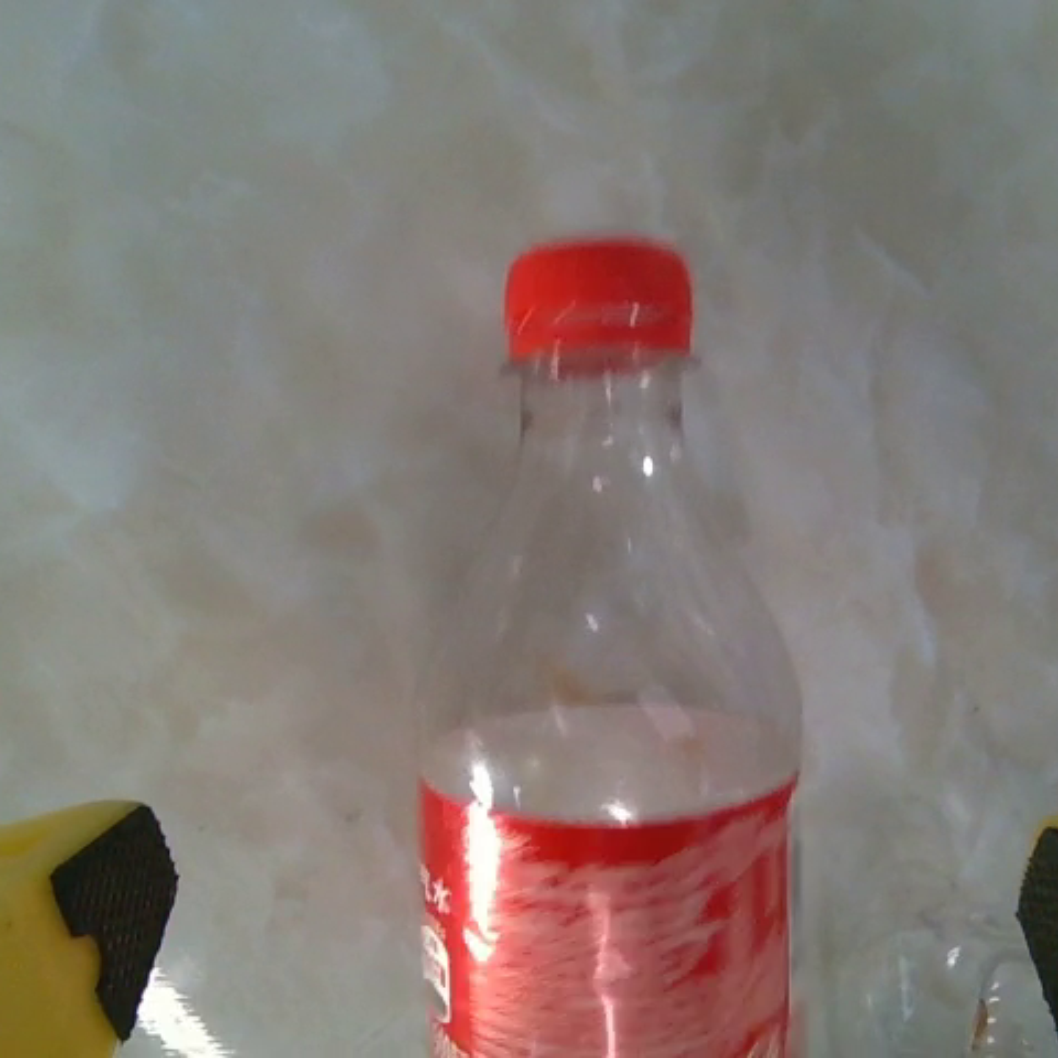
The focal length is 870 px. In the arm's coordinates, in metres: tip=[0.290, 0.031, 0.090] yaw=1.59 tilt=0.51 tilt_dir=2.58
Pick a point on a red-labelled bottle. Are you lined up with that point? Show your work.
Red-labelled bottle: at (607, 772)
Spot straight below the gripper: (527, 764)
Gap right in the image ~ 0.011 m
Gap up in the image ~ -0.001 m
Image right, in the arm's axes = (cos(yaw), sin(yaw)) = (cos(1.59), sin(1.59)) = (-0.019, 1.000)
Image up, in the arm's axes = (-sin(yaw), cos(yaw)) = (-1.000, -0.019)
Move = gap right * image right + gap up * image up = 0.011 * (-0.019, 1.000) + (-0.001) * (-1.000, -0.019) = (0.001, 0.011) m
New position = tip + move = (0.290, 0.031) + (0.001, 0.011) = (0.291, 0.042) m
Distance to move = sqrt(0.001**2 + 0.011**2) = 0.011 m
Lined up (within 0.02 m)? 0.011 < 0.02, so yes
